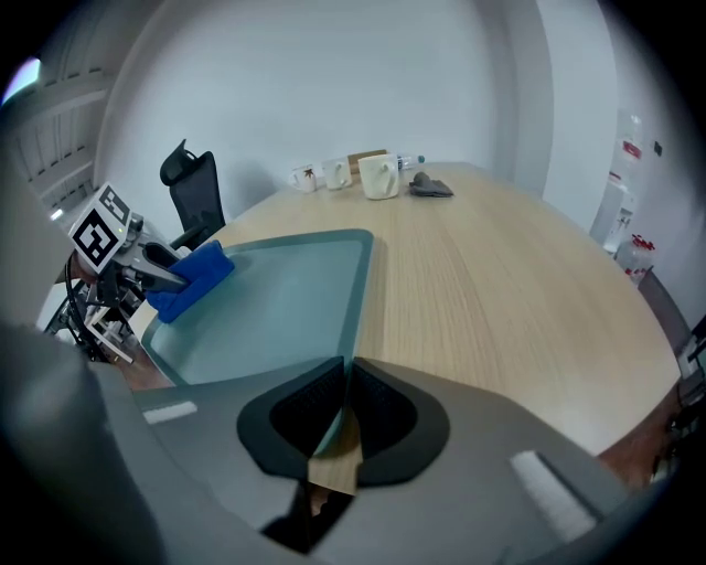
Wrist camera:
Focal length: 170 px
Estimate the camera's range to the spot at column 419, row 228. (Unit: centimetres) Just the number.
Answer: 22.4
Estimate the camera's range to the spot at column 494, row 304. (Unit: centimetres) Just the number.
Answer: 11.6
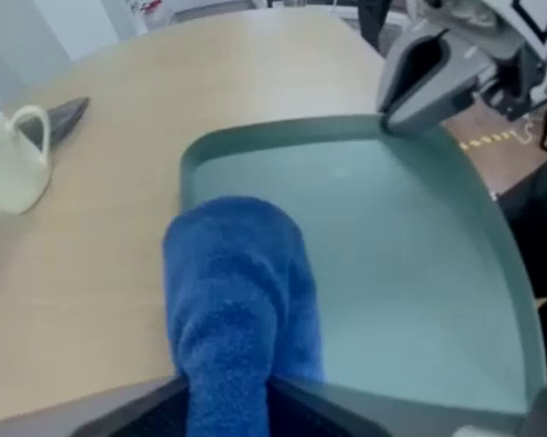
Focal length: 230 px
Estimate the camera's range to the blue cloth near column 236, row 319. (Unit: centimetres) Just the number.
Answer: 8.7
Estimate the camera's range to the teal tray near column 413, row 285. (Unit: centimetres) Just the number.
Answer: 14.0
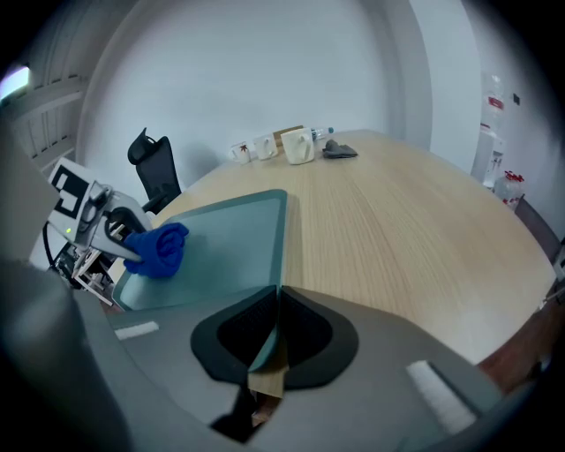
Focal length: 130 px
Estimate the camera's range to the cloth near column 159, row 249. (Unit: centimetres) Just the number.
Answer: 15.3
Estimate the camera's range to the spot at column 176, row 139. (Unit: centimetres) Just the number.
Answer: 82.5
